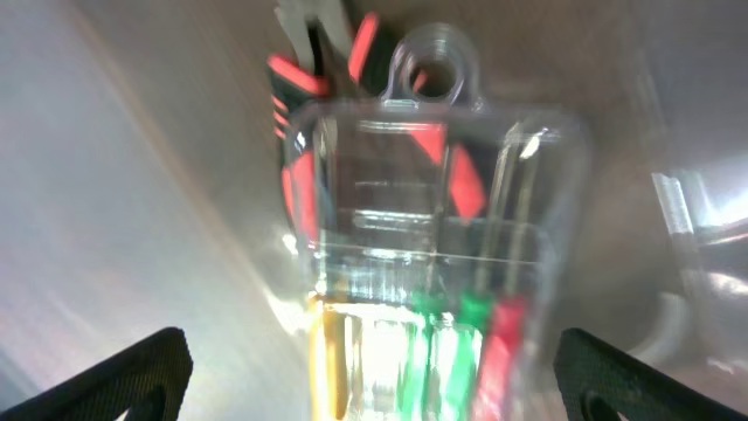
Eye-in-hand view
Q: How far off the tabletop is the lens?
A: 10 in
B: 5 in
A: B: 5 in
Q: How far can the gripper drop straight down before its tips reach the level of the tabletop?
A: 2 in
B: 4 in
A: A: 2 in
